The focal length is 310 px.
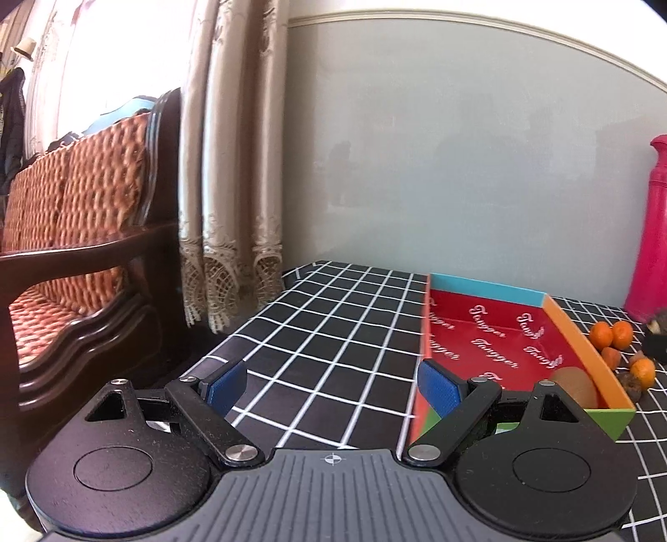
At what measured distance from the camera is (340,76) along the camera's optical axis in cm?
52.9

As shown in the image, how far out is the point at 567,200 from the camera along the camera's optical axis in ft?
1.514

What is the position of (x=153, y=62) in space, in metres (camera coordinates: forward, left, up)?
(0.666, 0.570, 0.713)

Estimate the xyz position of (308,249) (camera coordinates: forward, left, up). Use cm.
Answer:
(66.7, 5.3, 8.2)

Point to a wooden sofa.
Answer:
(75, 234)

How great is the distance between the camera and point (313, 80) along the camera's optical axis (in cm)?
54.6

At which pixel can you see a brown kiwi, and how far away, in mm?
(573,386), 182 mm

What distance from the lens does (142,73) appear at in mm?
698

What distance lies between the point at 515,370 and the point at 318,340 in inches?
8.48

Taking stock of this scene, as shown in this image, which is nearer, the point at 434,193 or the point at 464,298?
the point at 464,298

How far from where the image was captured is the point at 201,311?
0.585 metres

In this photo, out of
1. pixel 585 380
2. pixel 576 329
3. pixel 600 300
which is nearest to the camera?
pixel 585 380

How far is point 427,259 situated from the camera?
592mm

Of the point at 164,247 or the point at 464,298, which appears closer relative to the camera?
the point at 464,298

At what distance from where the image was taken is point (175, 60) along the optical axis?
0.634 m

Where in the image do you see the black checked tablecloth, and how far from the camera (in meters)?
(325,334), 0.342 meters

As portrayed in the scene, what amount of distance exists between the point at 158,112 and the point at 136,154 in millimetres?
107

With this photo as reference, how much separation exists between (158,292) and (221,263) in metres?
0.187

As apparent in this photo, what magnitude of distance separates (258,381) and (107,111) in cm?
97.4

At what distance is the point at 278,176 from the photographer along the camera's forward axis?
0.572m
